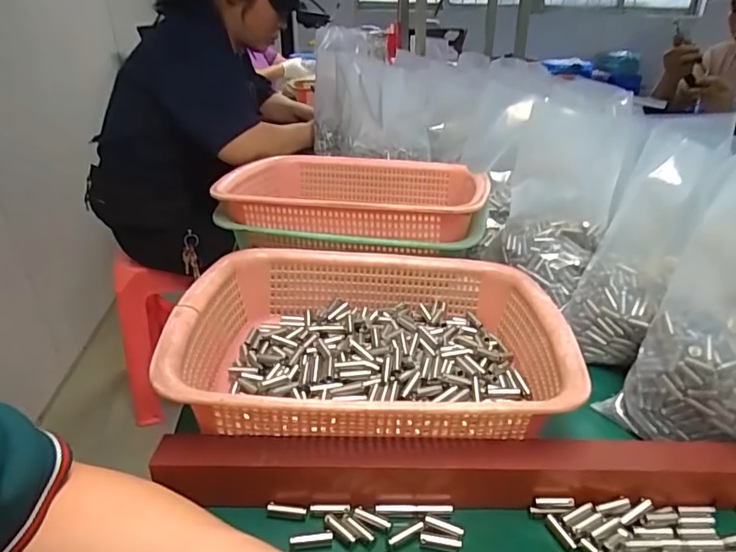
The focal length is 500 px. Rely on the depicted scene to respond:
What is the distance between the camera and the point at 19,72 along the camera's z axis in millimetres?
1129

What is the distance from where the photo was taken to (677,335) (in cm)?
35.0

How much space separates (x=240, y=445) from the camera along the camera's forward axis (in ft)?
1.06

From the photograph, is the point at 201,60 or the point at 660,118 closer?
the point at 660,118

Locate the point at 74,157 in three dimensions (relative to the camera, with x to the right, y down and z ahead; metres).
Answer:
(-0.642, -0.262, 1.161)

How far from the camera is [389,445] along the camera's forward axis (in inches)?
13.08

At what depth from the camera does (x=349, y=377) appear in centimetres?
39.1

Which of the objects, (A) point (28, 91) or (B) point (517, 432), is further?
(A) point (28, 91)

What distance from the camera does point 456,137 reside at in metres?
0.82

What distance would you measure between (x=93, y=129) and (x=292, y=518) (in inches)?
44.83

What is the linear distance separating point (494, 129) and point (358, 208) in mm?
287

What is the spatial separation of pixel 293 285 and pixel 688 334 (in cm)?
33.8

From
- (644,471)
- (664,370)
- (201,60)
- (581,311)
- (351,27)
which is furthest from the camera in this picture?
(351,27)

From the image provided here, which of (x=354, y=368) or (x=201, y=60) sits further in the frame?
(x=201, y=60)

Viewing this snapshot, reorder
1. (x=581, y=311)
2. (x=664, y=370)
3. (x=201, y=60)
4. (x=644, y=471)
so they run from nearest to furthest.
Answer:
1. (x=644, y=471)
2. (x=664, y=370)
3. (x=581, y=311)
4. (x=201, y=60)

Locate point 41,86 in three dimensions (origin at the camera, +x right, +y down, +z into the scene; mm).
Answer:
(-705, -411, 1149)

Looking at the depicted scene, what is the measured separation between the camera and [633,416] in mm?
379

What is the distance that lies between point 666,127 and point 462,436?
369 millimetres

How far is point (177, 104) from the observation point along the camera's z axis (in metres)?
1.08

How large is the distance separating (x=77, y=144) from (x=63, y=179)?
0.09 metres

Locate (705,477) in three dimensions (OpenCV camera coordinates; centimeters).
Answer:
(22.0, 13.1, 31.2)

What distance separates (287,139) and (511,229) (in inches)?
26.50

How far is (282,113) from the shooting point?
1426mm
